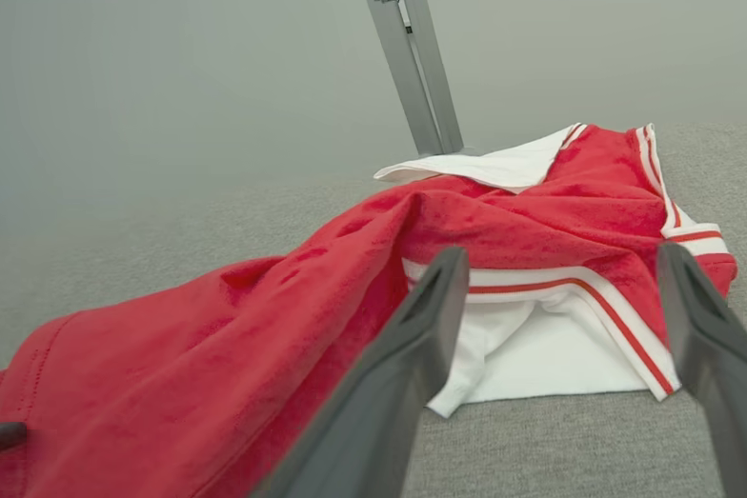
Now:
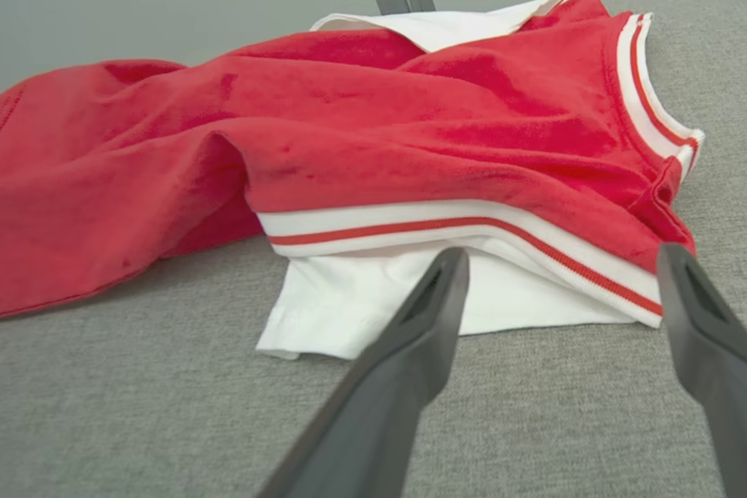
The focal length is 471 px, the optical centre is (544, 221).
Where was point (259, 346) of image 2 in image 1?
hidden
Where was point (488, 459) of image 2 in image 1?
[522, 494]
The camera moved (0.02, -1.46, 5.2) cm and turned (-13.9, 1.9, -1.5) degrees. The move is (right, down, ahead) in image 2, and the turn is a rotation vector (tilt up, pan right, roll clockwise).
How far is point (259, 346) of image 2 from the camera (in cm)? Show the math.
In image 1: hidden, so can't triangulate
Depth ≈ 16.3 cm
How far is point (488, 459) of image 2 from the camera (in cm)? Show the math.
In image 1: (522, 494)
Lens distortion: small
With the camera's turn undone = (522, 494) rotated by (13.9, -1.9, 1.5) degrees = (504, 357)
Shift in y = 357 − 459 = -102 px
Pixels from centre = 357 − 221 = 136 px
Depth = (focal length × move down − pixels from centre × move ahead) / shift = (471 × (-1.46) − 136 × 5.2) / (-102) = (-687.66 − 707.2) / (-102) = -1394.86 / (-102) = 13.7 cm
